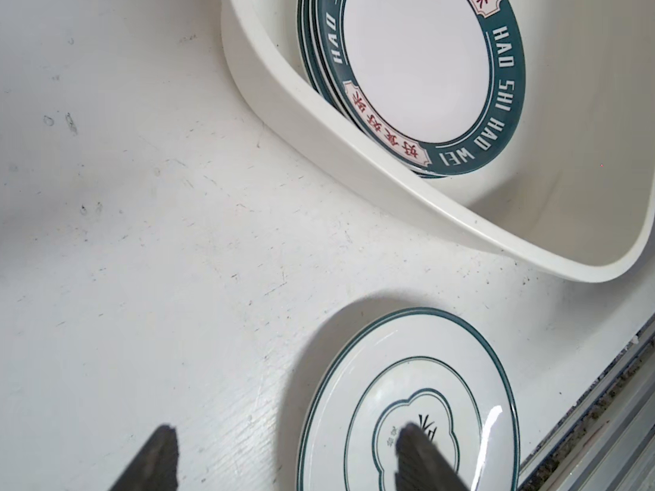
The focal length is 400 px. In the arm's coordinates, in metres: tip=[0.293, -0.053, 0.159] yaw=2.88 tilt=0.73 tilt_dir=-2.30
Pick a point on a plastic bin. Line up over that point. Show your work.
Plastic bin: at (582, 113)
Spot straight below the gripper: (184, 353)
Gap right in the image ≈ 0.319 m
Gap up in the image ≈ 0.168 m
Image right, in the arm's axes = (cos(yaw), sin(yaw)) = (cos(2.88), sin(2.88)) = (-0.966, 0.259)
Image up, in the arm's axes = (-sin(yaw), cos(yaw)) = (-0.259, -0.966)
Move = gap right × image right + gap up × image up = 0.319 × (-0.966, 0.259) + 0.168 × (-0.259, -0.966) = (-0.352, -0.080) m
New position = tip + move = (0.293, -0.053) + (-0.352, -0.080) = (-0.059, -0.133) m
Distance to move = √((-0.352)² + (-0.080)²) = 0.361 m
Lined up before the move (within 0.02 m)? 0.361 ≥ 0.02, so no
